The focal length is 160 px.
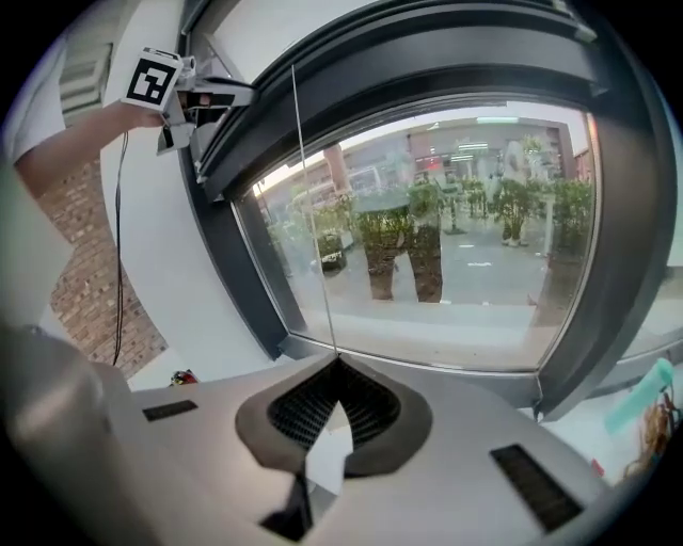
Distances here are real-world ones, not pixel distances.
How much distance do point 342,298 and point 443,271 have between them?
0.275 metres

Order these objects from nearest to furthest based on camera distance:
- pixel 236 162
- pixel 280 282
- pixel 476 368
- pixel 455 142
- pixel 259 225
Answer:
pixel 455 142, pixel 236 162, pixel 476 368, pixel 259 225, pixel 280 282

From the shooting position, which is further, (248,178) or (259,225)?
(259,225)

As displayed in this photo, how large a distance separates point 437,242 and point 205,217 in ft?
2.010

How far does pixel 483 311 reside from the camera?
29.1 cm

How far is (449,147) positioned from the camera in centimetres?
19.3

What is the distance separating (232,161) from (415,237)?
1.378 ft

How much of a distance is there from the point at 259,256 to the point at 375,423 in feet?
1.853

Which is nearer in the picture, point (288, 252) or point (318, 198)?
point (318, 198)

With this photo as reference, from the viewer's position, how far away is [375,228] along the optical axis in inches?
12.95

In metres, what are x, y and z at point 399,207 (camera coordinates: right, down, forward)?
(0.114, -0.130, 0.286)

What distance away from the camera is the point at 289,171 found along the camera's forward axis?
0.331 m

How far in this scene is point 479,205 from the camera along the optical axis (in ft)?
0.704

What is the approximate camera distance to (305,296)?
0.526 m

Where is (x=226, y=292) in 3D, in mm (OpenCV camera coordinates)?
(-385, 59, 479)

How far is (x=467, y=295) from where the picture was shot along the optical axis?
29.6cm

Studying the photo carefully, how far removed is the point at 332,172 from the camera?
0.304m
